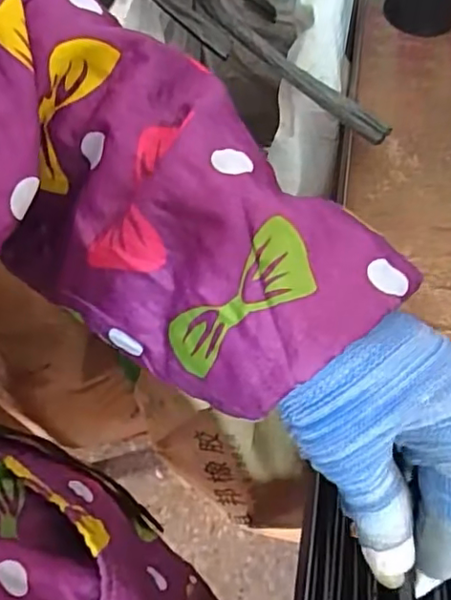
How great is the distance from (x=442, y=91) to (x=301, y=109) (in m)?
0.117

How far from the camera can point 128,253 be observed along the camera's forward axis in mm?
235

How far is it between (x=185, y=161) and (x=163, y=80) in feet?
0.142

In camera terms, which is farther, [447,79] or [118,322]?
[447,79]

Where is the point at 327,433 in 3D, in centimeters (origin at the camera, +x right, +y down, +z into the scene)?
(3.5, 4.5, 20.6)

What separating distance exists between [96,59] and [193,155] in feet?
0.199

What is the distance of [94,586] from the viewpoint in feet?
1.027

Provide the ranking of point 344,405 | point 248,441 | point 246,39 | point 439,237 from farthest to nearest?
1. point 248,441
2. point 246,39
3. point 439,237
4. point 344,405

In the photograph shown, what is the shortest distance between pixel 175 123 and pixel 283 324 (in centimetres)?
9.8

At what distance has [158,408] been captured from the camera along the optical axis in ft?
1.904

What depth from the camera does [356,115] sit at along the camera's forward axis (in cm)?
40.0

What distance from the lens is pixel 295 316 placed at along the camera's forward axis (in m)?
0.203

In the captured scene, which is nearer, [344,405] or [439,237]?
[344,405]

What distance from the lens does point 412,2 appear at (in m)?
0.475

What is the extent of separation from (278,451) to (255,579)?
0.253 meters

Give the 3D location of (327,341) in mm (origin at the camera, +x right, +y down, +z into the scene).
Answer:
(34, 13, 198)

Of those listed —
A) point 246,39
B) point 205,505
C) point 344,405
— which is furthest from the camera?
point 205,505

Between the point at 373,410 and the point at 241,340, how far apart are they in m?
0.051

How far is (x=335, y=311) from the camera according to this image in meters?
0.202

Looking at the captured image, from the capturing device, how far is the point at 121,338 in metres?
0.262

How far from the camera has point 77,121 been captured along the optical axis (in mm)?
247

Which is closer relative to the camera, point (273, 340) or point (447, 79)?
point (273, 340)

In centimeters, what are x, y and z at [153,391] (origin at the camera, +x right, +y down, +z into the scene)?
(-6.6, 8.3, 57.5)
